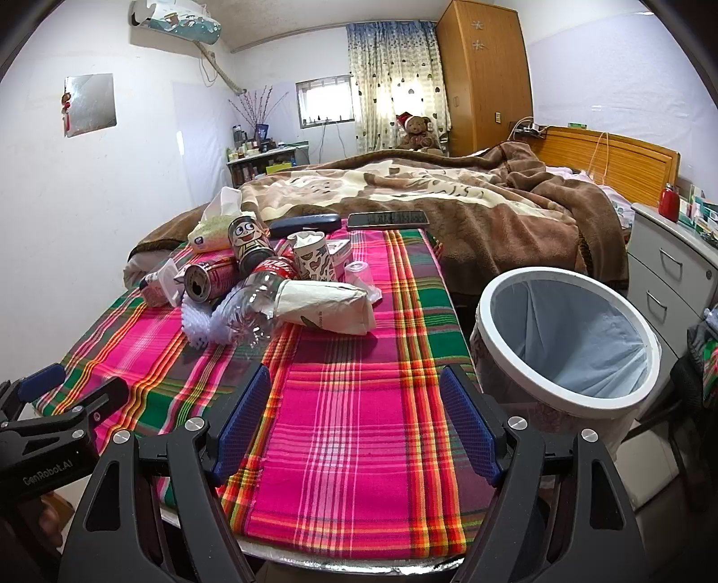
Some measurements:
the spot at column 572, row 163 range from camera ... 106 centimetres
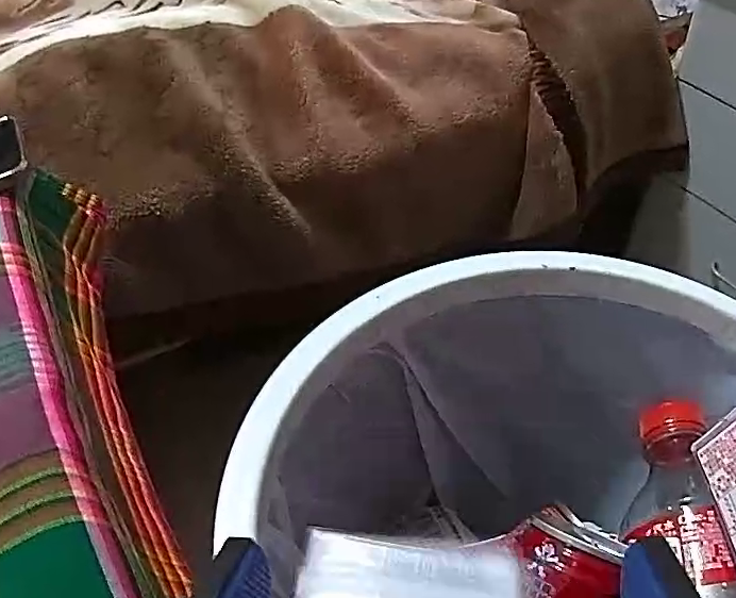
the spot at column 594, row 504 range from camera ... 29 centimetres
